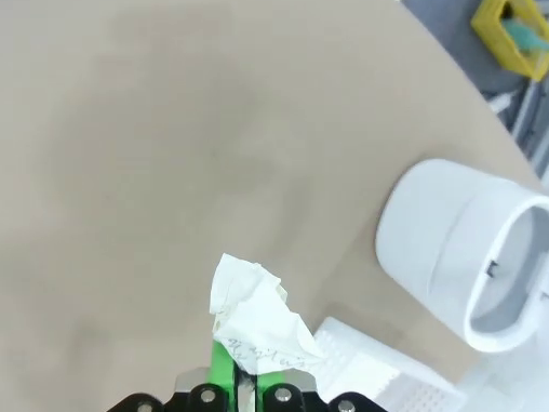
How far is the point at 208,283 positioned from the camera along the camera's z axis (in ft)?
1.10

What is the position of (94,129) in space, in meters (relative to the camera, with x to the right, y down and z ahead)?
(-0.135, -0.060, 0.273)

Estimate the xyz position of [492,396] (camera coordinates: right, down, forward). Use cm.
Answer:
(83.9, 69.9, 120.4)

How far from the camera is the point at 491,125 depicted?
0.38m

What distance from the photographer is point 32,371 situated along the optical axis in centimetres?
30.9

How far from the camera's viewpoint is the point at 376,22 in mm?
310

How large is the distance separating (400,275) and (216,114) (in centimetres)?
21.4

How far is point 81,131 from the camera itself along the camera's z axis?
27.0 cm

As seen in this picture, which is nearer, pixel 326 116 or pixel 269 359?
pixel 269 359

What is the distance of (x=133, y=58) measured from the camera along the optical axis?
26.7 centimetres

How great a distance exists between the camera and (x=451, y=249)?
27.2 cm

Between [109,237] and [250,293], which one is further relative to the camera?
[109,237]

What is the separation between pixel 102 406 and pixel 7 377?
4.15 inches

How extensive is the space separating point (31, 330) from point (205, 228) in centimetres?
19.1

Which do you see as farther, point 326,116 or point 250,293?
point 326,116

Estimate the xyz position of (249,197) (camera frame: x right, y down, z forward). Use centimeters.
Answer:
(-2.1, -0.7, 32.3)

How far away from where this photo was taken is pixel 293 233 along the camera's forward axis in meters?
0.34

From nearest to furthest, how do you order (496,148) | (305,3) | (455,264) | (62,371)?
(455,264), (305,3), (62,371), (496,148)

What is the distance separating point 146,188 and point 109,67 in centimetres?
9.9

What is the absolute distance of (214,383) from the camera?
0.334ft

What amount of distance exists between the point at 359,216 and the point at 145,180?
19.2cm

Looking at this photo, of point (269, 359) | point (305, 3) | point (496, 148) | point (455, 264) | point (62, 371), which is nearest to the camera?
point (269, 359)

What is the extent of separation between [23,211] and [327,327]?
11.77 inches
